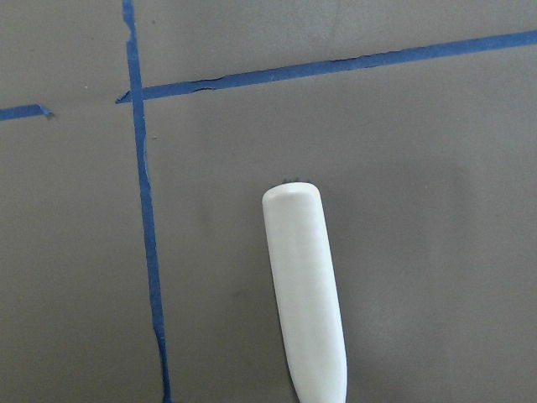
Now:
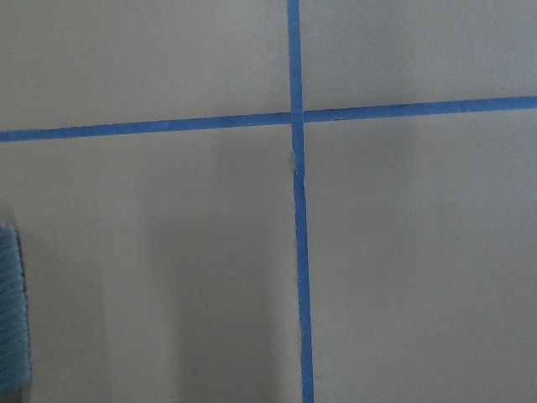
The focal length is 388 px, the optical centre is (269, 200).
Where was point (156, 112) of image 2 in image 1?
[484, 33]
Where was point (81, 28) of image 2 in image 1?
out of view
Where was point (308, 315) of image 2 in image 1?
out of view
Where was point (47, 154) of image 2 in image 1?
[349, 93]
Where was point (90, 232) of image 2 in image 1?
[410, 178]
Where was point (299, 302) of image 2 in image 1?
out of view
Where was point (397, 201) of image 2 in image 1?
out of view
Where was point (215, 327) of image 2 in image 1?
out of view
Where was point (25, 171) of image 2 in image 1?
[323, 115]
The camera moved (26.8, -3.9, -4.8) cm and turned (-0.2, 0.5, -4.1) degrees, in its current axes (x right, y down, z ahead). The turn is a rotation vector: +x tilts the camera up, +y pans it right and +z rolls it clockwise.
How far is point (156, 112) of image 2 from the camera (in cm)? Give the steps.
In image 1: (484, 33)
Lens distortion: small
Without the rotation = (484, 33) rotated by (0.2, -0.5, 4.1) degrees = (491, 48)
Disparity in x = 491 - 156 = 335 px
Pixels from centre = 491 - 269 = 222 px
Depth = (focal length × move right - pixels from centre × move ahead) / disparity = (388 × 26.8 - 222 × (-4.8)) / 335 = (10398.4 - (-1065.6)) / 335 = 11464 / 335 = 34.2 cm
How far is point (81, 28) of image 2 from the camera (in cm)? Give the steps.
In image 1: out of view, so can't triangulate
Depth by eye ≈ 34.9 cm
